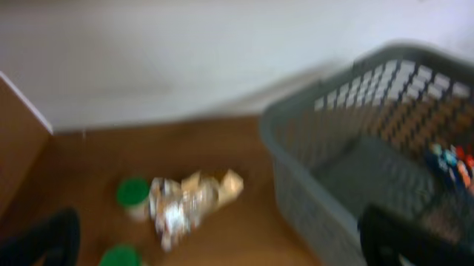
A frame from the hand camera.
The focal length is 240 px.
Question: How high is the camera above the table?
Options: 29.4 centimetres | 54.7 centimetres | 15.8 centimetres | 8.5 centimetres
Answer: 54.7 centimetres

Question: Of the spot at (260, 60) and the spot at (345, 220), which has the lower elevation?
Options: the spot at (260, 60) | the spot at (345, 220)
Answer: the spot at (260, 60)

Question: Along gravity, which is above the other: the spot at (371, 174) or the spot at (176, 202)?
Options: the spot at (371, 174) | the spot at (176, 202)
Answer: the spot at (176, 202)

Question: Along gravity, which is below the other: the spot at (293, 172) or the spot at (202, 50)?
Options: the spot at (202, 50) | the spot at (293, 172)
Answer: the spot at (202, 50)

